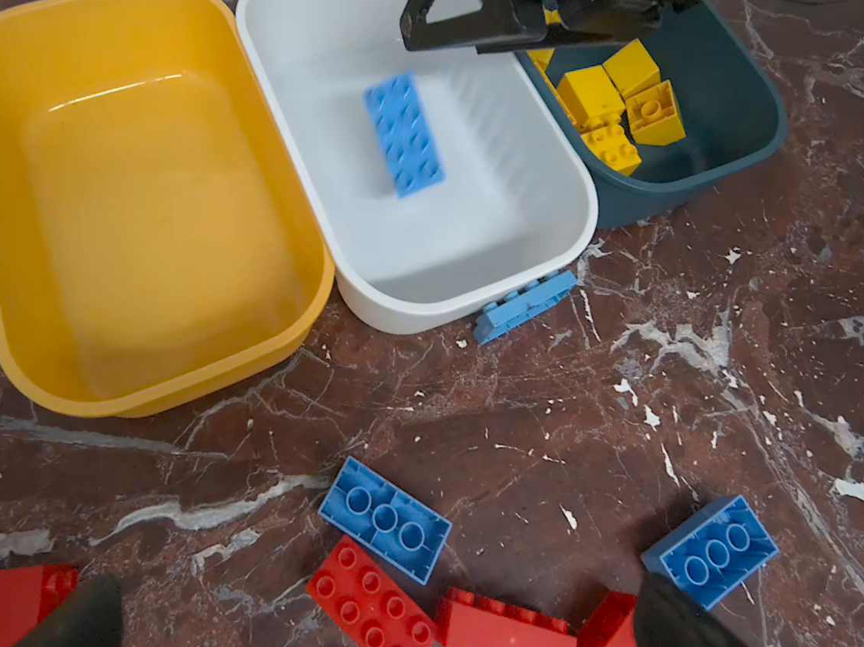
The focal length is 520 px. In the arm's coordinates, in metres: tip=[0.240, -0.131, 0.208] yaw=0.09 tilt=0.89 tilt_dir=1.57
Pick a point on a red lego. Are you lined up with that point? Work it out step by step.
Red lego: pixel (351, 588)
Where the gripper would land, going straight down: (333, 580)
Error right in the image ≈ 0.009 m
Error up in the image ≈ -0.004 m
Image right, in the arm's axes = (cos(yaw), sin(yaw)) = (cos(0.09), sin(0.09)) = (0.996, 0.090)
Image up, in the arm's axes = (-sin(yaw), cos(yaw)) = (-0.090, 0.996)
Move = error right * image right + error up * image up = 0.009 * (0.996, 0.090) + (-0.004) * (-0.090, 0.996) = (0.009, -0.003) m
New position = tip + move = (0.240, -0.131) + (0.009, -0.003) = (0.249, -0.134) m
Length of the move = sqrt(0.009^2 + (-0.003)^2) = 0.009 m
Lined up (within 0.02 m)? 0.009 < 0.02, so yes
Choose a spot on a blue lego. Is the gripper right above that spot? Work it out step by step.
Blue lego: pixel (403, 531)
Where the gripper would land, going straight down: (333, 580)
Error right in the image ≈ 0.035 m
Error up in the image ≈ 0.021 m
Image right, in the arm's axes = (cos(yaw), sin(yaw)) = (cos(0.09), sin(0.09)) = (0.996, 0.090)
Image up, in the arm's axes = (-sin(yaw), cos(yaw)) = (-0.090, 0.996)
Move = error right * image right + error up * image up = 0.035 * (0.996, 0.090) + 0.021 * (-0.090, 0.996) = (0.033, 0.024) m
New position = tip + move = (0.240, -0.131) + (0.033, 0.024) = (0.273, -0.107) m
Length of the move = sqrt(0.033^2 + 0.024^2) = 0.041 m
Lined up (within 0.02 m)? 0.041 >= 0.02, so no
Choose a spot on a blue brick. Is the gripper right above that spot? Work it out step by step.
Blue brick: pixel (392, 101)
Where the gripper would land, going straight down: (333, 580)
Error right in the image ≈ 0.027 m
Error up in the image ≈ 0.247 m
Image right, in the arm's axes = (cos(yaw), sin(yaw)) = (cos(0.09), sin(0.09)) = (0.996, 0.090)
Image up, in the arm's axes = (-sin(yaw), cos(yaw)) = (-0.090, 0.996)
Move = error right * image right + error up * image up = 0.027 * (0.996, 0.090) + 0.247 * (-0.090, 0.996) = (0.005, 0.248) m
New position = tip + move = (0.240, -0.131) + (0.005, 0.248) = (0.245, 0.117) m
Length of the move = sqrt(0.005^2 + 0.248^2) = 0.248 m
Lined up (within 0.02 m)? 0.248 >= 0.02, so no
